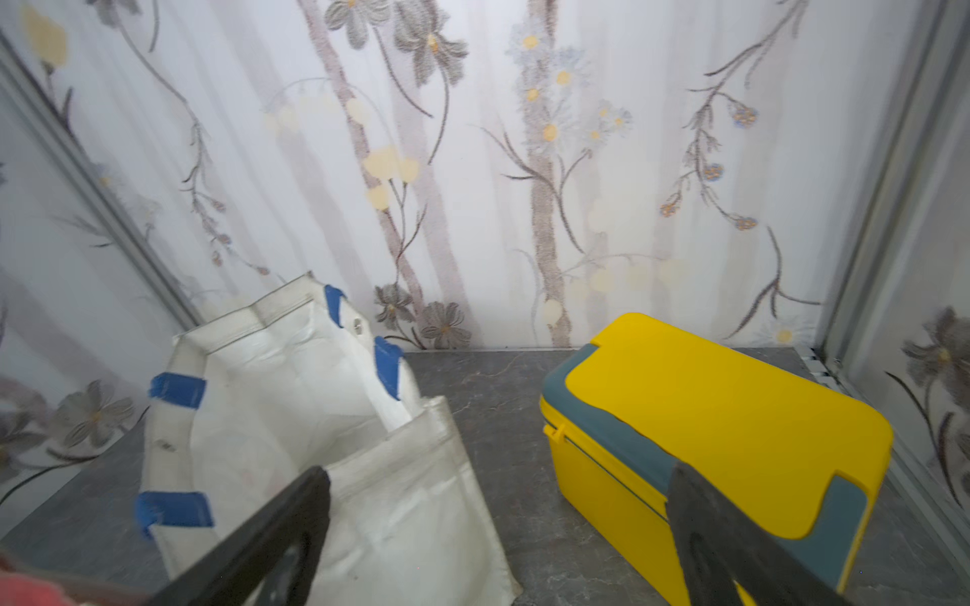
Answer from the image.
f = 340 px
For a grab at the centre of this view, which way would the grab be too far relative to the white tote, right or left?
right
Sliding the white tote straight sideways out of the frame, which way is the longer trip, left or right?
right
